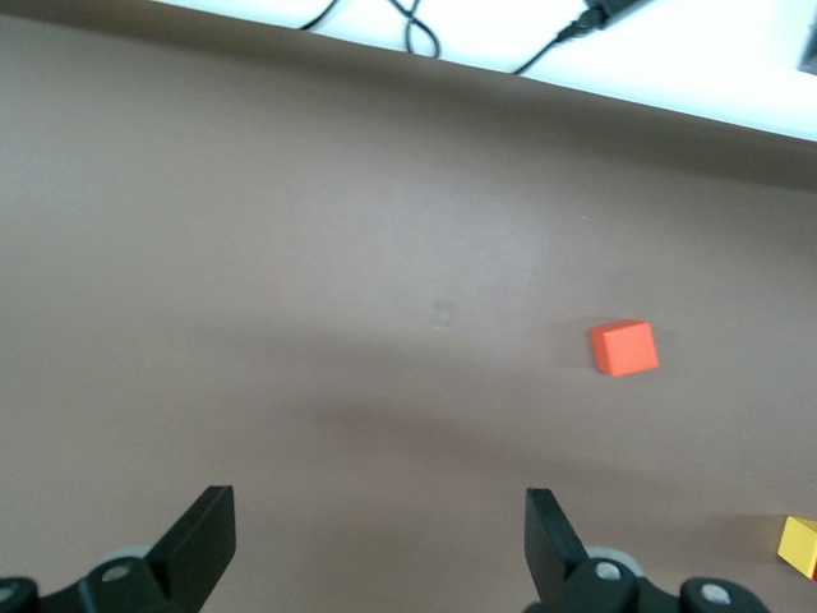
Operator: How far apart are the jaw tips and the small matte red cube (meters)?
Robot: 0.423 meters
